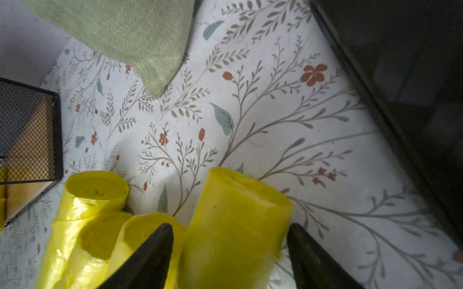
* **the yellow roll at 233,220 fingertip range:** 0.027m
